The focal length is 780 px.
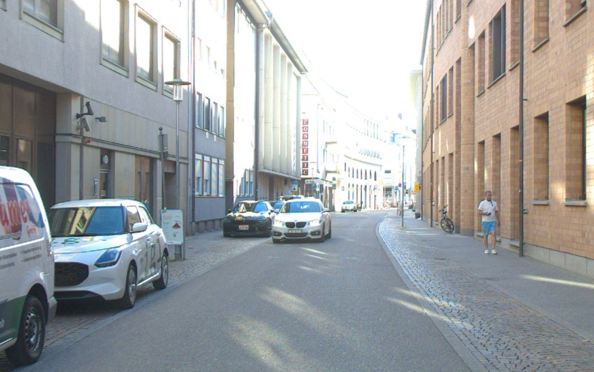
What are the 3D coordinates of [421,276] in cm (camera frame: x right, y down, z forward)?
(245, 169, 1541)

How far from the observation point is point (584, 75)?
16.0 metres

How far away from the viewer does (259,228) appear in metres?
30.8

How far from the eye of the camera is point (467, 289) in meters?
13.3

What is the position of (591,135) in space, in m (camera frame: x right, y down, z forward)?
(5.87, -0.97, 15.54)

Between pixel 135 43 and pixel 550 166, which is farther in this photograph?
pixel 135 43

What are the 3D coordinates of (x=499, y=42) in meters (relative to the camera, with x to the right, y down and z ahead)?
(6.80, -4.58, 26.22)

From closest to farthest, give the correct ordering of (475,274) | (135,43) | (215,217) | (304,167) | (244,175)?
(475,274) → (135,43) → (215,217) → (244,175) → (304,167)

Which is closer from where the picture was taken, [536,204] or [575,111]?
[575,111]

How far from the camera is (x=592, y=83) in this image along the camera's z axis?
15.5 m

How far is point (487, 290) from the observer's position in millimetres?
13200

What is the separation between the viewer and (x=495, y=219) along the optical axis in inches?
877

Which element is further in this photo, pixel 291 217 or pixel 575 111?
pixel 291 217

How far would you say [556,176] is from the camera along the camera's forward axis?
1818cm

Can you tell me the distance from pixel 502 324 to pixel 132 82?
16.7 meters

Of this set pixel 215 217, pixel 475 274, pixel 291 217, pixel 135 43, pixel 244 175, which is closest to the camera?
pixel 475 274

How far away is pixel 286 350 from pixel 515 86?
17.1 metres

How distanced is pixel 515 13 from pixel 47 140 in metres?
13.8

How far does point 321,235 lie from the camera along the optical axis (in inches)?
1032

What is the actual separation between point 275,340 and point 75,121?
41.6 ft

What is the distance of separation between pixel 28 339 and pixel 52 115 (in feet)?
42.2

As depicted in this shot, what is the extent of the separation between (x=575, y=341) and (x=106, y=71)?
16022 millimetres

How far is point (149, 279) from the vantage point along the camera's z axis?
12059 mm
